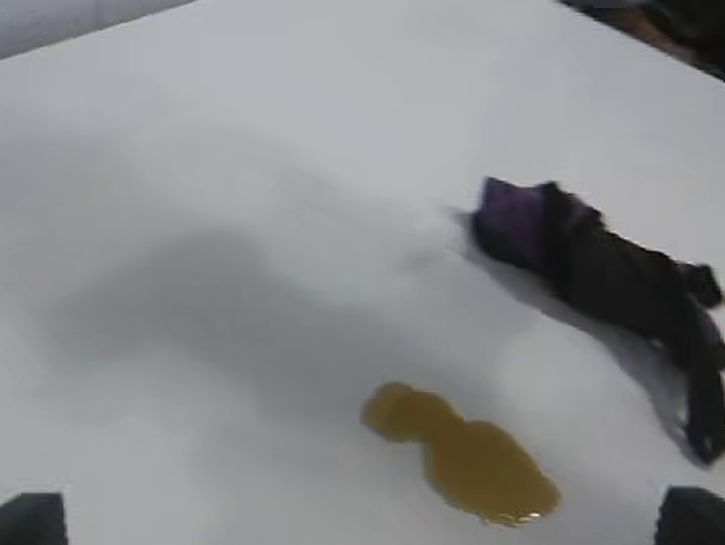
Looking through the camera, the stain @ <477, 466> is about 28cm away.
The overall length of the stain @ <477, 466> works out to 7cm.
